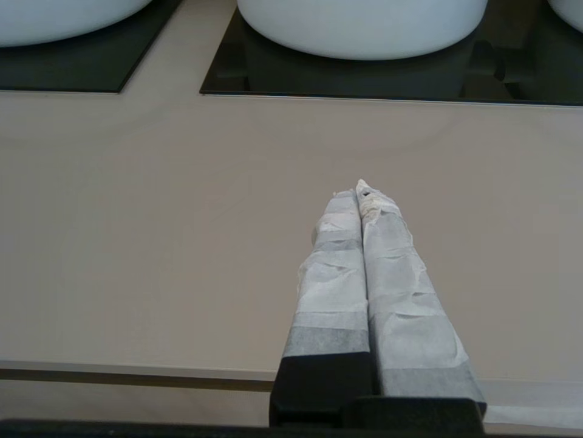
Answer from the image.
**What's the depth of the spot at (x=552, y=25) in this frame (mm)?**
The depth is 429 millimeters.

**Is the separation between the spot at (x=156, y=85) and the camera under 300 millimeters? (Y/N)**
N.

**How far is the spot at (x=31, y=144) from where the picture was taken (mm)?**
Somewhere near 363 millimeters.

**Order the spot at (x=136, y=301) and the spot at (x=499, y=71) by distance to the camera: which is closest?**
Closer: the spot at (x=136, y=301)

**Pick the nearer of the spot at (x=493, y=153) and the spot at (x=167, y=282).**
I'd say the spot at (x=167, y=282).

